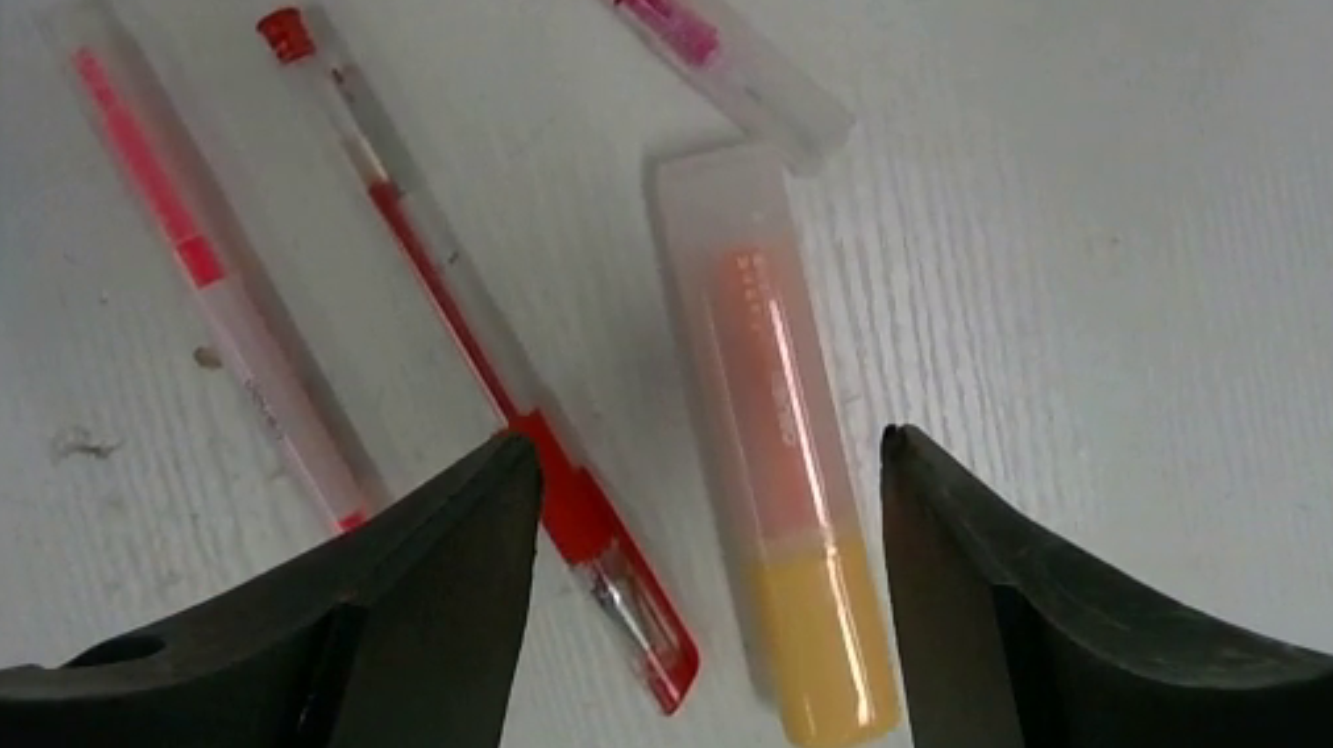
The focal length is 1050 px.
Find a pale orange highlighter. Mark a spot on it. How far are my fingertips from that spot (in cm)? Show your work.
Where the fingertips would meet: pixel (709, 453), depth ≈ 14.9 cm
Pale orange highlighter: pixel (725, 217), depth ≈ 19.7 cm
Forward = object depth - fingertip depth = 19.7 - 14.9 = 4.8 cm
Right of the fingertips ≈ 0.1 cm
Down from the fingertips ≈ -3.8 cm
Total distance = √(forward² + right² + down²) = √(4.8² + 0.1² + (-3.8)²) = 6.1 cm
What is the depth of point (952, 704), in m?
0.098
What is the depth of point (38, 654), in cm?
19.1
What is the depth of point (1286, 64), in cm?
21.6
